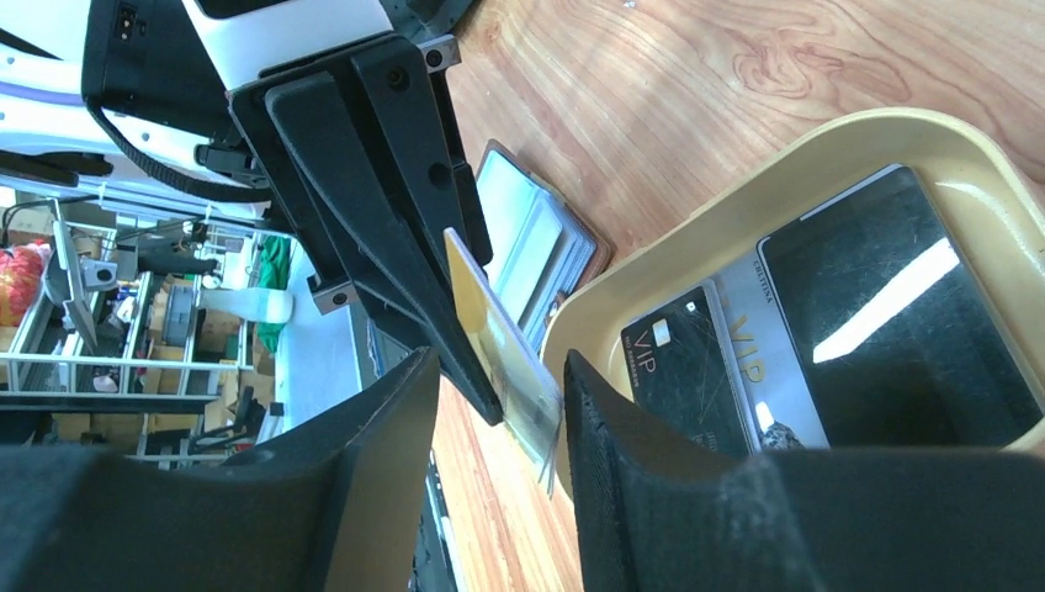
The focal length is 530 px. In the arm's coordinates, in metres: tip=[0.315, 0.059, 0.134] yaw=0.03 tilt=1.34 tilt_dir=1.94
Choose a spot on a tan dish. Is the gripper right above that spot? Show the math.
Tan dish: pixel (985, 196)
Going straight down, the gripper lands at: (726, 389)
Error right in the image ≈ 0.090 m
Error up in the image ≈ 0.047 m
Image right, in the arm's axes = (cos(yaw), sin(yaw)) = (cos(0.03), sin(0.03)) = (1.000, 0.030)
Image up, in the arm's axes = (-sin(yaw), cos(yaw)) = (-0.030, 1.000)
Move = error right × image right + error up × image up = 0.090 × (1.000, 0.030) + 0.047 × (-0.030, 1.000) = (0.089, 0.050) m
New position = tip + move = (0.315, 0.059) + (0.089, 0.050) = (0.404, 0.109) m
Distance to move = √(0.089² + 0.050²) = 0.102 m
Lined up (within 0.02 m)? 0.102 ≥ 0.02, so no
